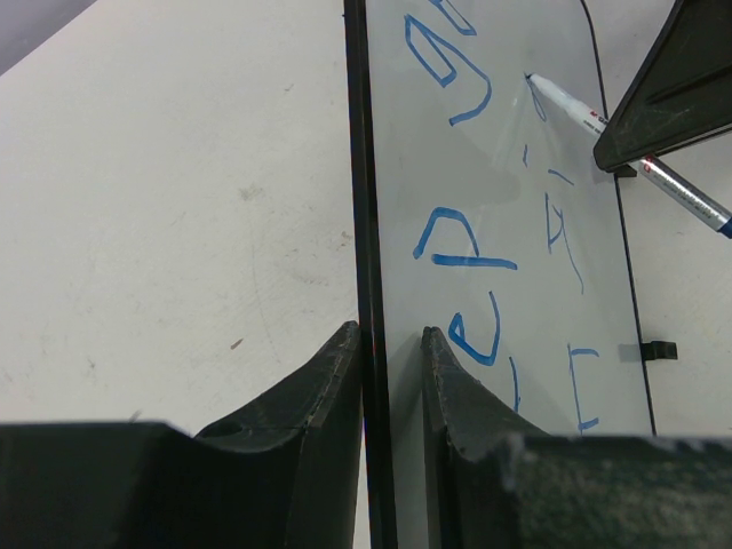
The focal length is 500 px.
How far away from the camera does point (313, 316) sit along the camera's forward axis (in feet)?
1.341

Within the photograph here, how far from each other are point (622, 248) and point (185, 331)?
0.357m

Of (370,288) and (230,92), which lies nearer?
(370,288)

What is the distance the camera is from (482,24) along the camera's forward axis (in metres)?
0.225

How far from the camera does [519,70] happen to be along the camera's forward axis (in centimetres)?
25.1

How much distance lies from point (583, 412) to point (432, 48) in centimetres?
18.3

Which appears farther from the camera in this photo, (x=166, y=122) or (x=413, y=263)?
(x=166, y=122)

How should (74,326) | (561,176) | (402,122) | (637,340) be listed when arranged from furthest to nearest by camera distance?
(74,326) → (637,340) → (561,176) → (402,122)

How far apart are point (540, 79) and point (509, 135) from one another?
0.065m

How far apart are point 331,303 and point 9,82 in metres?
0.377

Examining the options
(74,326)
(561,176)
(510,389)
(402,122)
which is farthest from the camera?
(74,326)

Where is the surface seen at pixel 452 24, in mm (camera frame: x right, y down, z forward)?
(36, -103, 202)

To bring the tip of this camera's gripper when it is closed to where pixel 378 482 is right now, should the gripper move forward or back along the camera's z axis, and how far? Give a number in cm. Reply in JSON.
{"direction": "back", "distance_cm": 3.0}

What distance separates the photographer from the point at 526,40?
268mm

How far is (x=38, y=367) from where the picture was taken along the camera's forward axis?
17.10 inches

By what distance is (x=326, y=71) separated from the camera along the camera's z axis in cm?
45.0

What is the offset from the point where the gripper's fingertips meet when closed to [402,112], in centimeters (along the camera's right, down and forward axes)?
(0.3, -7.1, 1.0)

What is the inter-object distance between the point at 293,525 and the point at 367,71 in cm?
12.7

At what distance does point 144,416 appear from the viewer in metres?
0.413

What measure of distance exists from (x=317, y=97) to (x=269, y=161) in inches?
2.83

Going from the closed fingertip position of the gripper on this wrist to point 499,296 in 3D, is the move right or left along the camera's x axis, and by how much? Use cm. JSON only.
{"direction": "right", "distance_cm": 4.3}

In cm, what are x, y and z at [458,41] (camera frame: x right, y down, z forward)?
(3.8, -9.6, 20.3)

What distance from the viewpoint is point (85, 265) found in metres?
0.446

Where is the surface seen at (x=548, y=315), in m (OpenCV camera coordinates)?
(0.085, 0.019, 0.224)

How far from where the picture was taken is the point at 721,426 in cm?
34.7

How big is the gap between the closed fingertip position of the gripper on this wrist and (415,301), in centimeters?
1.3

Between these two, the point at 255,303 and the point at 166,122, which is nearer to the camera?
the point at 255,303
